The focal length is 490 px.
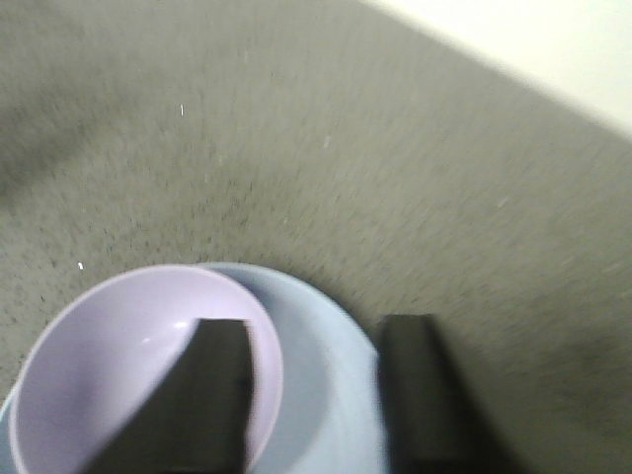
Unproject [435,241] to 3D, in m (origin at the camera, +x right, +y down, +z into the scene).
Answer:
(0.093, 0.016, 0.382)

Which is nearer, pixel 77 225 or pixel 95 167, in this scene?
pixel 77 225

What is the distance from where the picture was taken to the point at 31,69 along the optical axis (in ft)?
1.52

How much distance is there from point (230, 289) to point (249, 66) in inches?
11.14

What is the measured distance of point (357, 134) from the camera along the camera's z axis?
44.4cm

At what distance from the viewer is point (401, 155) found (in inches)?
17.03

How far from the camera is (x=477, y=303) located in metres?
0.35

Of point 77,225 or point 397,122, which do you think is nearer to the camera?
point 77,225

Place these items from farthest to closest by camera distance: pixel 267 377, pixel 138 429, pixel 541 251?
pixel 541 251
pixel 267 377
pixel 138 429

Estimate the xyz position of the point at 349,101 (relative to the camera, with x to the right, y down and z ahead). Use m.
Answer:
(0.032, -0.115, 0.469)

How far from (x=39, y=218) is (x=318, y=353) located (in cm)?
23.2

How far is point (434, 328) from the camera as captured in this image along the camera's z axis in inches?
4.13

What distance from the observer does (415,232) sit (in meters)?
0.39

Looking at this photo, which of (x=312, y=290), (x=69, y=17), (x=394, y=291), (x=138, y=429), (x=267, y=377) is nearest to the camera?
(x=138, y=429)

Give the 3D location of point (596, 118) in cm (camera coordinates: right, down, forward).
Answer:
(25.3, -9.2, 44.7)

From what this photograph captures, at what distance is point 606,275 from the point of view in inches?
14.74

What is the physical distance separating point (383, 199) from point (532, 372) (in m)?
0.17

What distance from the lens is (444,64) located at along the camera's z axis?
0.51 metres

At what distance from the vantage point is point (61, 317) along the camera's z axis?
271mm

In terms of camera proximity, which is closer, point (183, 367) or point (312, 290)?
point (183, 367)

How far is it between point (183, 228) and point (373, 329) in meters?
0.16

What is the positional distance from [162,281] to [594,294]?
305mm

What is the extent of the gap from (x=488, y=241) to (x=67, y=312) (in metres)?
0.30
